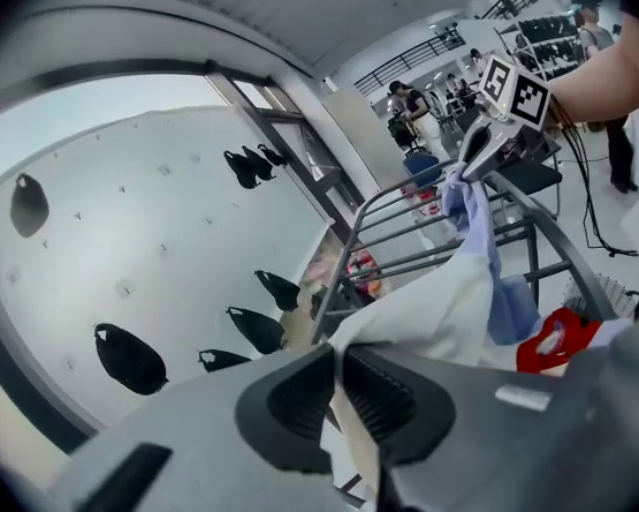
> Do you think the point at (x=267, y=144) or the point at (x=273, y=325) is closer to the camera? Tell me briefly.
The point at (x=273, y=325) is in front.
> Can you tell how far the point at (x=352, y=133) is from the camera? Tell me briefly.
1.731 m from the camera.
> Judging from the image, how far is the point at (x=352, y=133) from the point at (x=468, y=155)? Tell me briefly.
I get 1.958 m.
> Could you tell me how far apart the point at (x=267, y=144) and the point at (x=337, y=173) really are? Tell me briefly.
They're about 0.998 m apart.
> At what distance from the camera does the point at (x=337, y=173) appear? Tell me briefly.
1.938 m.
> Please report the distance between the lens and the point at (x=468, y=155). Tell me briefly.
Depth: 0.212 m.
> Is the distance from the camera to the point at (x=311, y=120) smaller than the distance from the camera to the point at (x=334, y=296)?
No
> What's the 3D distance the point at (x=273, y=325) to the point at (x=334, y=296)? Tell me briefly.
Close to 0.433 m.
